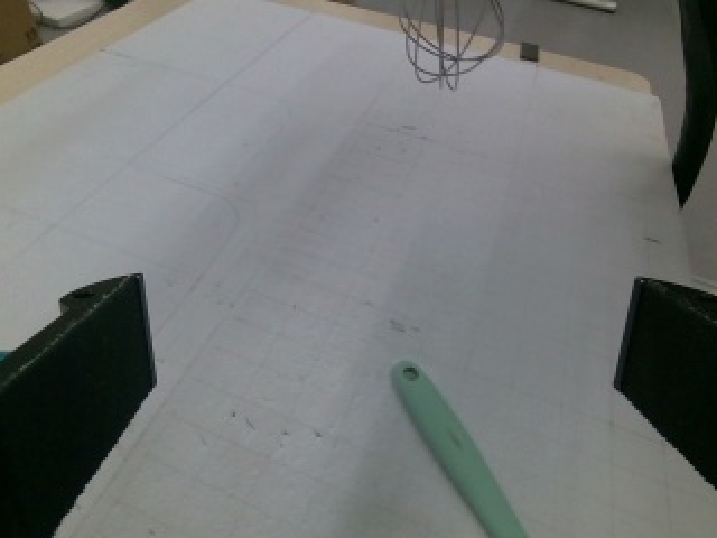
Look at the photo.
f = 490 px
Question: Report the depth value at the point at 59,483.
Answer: 63 millimetres.

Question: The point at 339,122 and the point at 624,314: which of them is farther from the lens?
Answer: The point at 339,122.

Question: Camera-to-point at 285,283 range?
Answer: 276 millimetres.

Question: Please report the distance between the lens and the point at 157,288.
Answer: 263 millimetres.

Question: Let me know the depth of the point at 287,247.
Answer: 295 millimetres.

